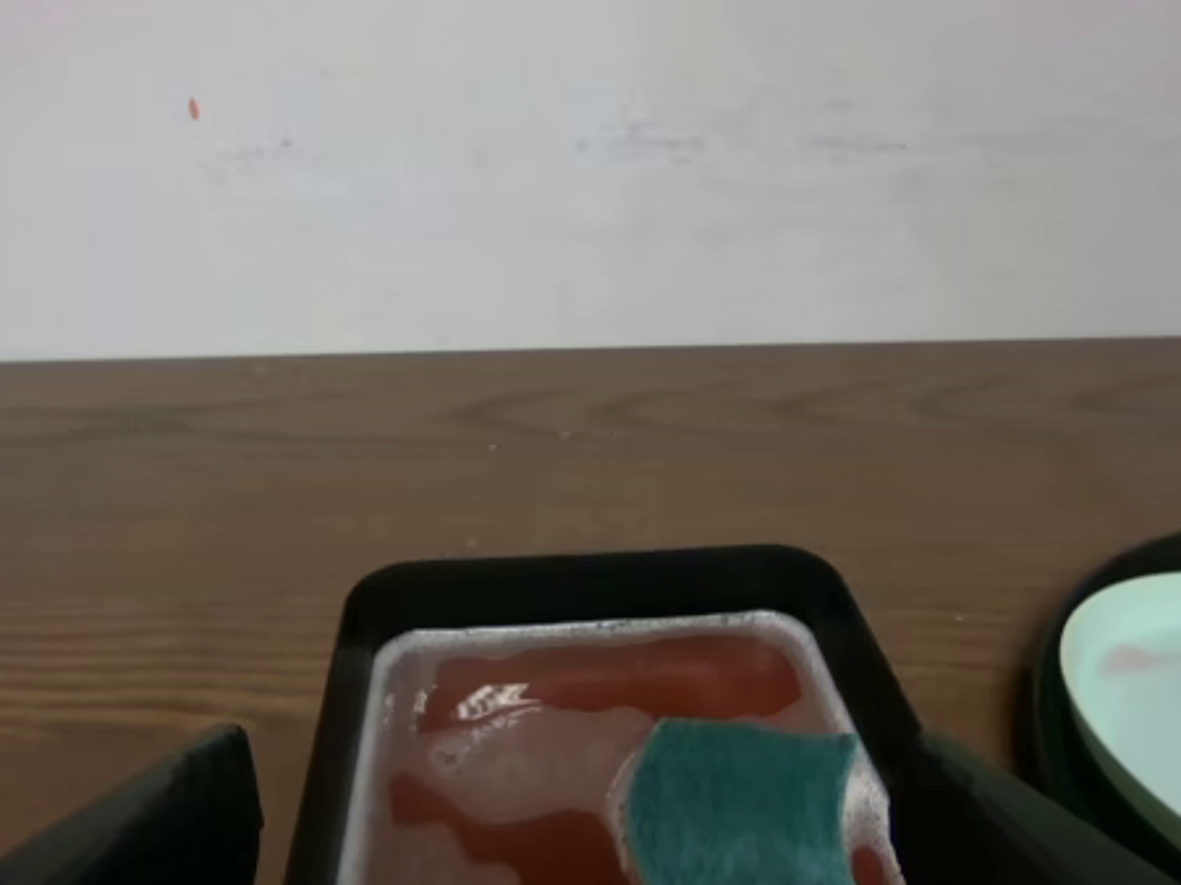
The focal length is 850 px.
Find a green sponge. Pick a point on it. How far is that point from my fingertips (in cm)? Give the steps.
Where the fingertips would meet: at (568, 774), depth ≈ 9.5 cm
Green sponge: at (737, 794), depth ≈ 25.1 cm
Ahead = object depth − fingertip depth = 25.1 − 9.5 = 15.6 cm
Right of the fingertips ≈ 4.8 cm
Down from the fingertips ≈ 6.1 cm
Total distance = √(ahead² + right² + down²) = √(15.6² + 4.8² + 6.1²) = 17.4 cm
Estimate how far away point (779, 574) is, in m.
0.342
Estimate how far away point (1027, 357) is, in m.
0.606
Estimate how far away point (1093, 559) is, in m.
0.399
